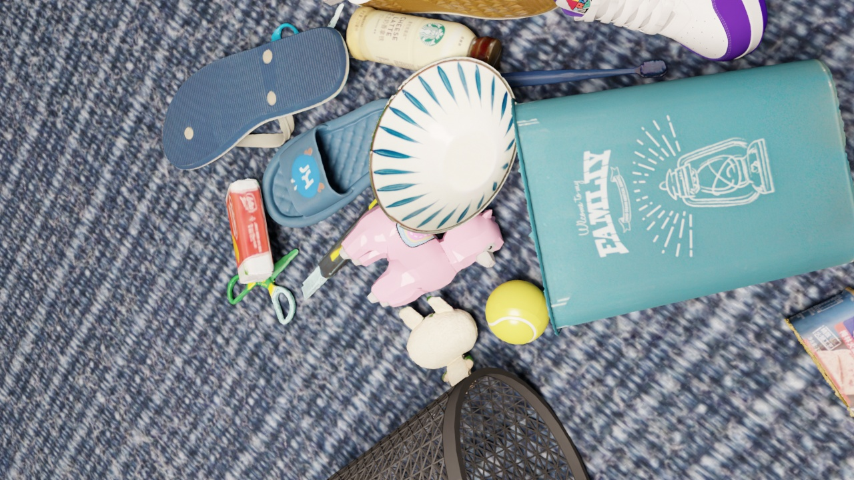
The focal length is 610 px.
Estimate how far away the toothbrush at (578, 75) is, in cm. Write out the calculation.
Edge pixels: (505, 79), (667, 68)
Physical size parallel to the image plane ≈ 16.2 cm
Apparent size = √((667 - 505)² + (79 - 68)²) = 162 px
Depth = focal length · physical size / apparent size = 610 · 16.2 / 162 = 61.0 cm
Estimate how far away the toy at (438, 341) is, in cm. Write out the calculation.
Edge pixels: (443, 299), (443, 380)
Physical size parallel to the image plane ≈ 8.8 cm
Apparent size = 380 - 299 = 81 px
Depth = focal length · physical size / apparent size = 610 · 8.8 / 81 = 66.3 cm
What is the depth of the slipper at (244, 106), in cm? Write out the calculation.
Edge pixels: (163, 138), (345, 42)
Physical size parallel to the image plane ≈ 24.6 cm
Apparent size = √((345 - 163)² + (138 - 42)²) = 206 px
Depth = focal length · physical size / apparent size = 610 · 24.6 / 206 = 72.8 cm
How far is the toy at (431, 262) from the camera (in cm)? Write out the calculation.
Edge pixels: (367, 297), (502, 236)
Physical size parallel to the image plane ≈ 15.8 cm
Apparent size = √((502 - 367)² + (297 - 236)²) = 148 px
Depth = focal length · physical size / apparent size = 610 · 15.8 / 148 = 65.1 cm
